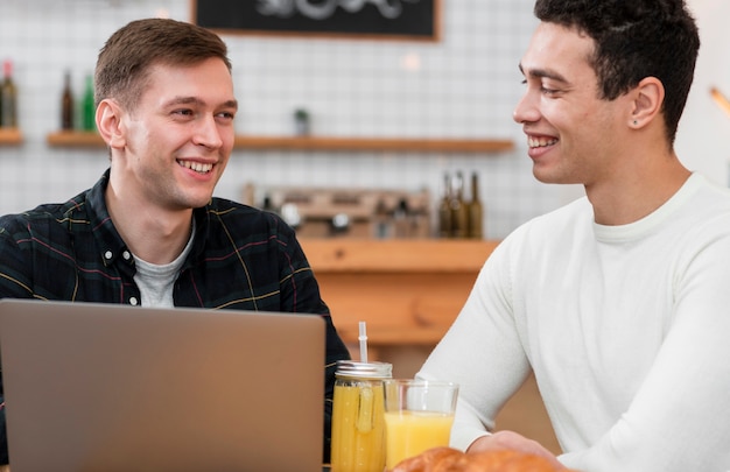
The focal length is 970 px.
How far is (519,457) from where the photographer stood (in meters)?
0.92

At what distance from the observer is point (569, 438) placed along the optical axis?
1.55 meters

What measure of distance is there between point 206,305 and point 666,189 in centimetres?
83

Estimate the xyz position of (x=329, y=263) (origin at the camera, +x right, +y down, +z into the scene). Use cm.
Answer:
(-13, 10, 351)

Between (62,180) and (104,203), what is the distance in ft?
9.53

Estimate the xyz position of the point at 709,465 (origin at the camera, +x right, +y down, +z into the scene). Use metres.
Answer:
(0.45, 0.30, 1.27)

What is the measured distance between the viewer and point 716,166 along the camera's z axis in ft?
13.7

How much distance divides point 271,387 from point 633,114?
756 millimetres

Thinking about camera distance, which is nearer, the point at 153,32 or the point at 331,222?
the point at 153,32

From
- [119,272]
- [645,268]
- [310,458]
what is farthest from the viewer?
[119,272]

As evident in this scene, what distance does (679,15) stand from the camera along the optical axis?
1467mm

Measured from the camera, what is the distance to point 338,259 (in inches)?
139

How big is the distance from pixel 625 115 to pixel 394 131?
3.23 metres

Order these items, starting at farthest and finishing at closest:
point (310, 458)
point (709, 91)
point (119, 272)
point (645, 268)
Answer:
point (709, 91)
point (119, 272)
point (645, 268)
point (310, 458)

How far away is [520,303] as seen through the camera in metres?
1.61

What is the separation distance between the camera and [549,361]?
1.53m

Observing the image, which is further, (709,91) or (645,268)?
(709,91)

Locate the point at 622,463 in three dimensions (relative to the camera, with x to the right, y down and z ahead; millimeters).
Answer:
(333, 295, 1252)

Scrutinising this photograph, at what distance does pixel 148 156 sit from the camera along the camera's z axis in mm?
1762

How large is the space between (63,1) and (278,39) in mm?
1013

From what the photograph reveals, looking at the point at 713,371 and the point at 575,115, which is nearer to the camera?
the point at 713,371

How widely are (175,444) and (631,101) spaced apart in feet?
2.81

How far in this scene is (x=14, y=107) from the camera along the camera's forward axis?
4449 millimetres
